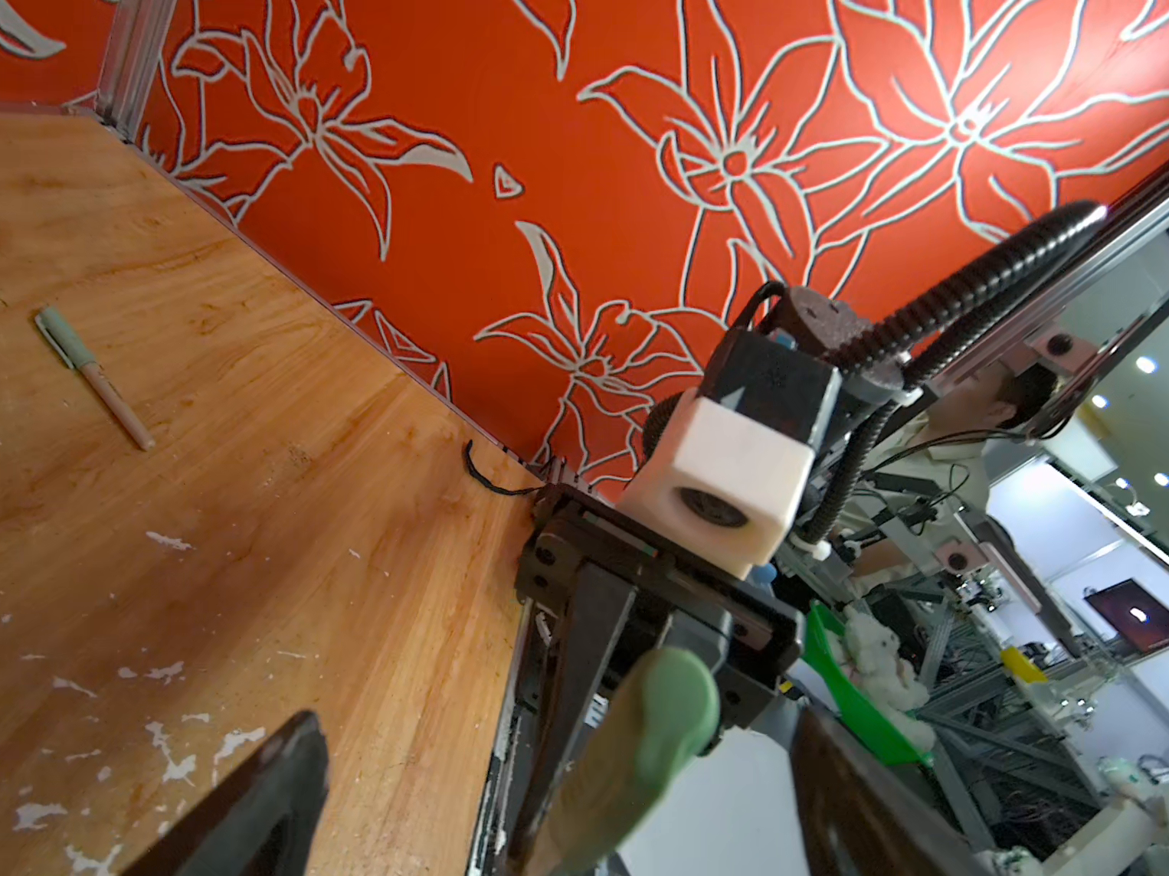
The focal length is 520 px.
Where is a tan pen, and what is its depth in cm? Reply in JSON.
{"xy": [50, 323], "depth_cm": 40.3}
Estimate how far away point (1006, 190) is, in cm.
59.0
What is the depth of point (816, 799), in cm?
8.0
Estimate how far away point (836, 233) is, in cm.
63.6
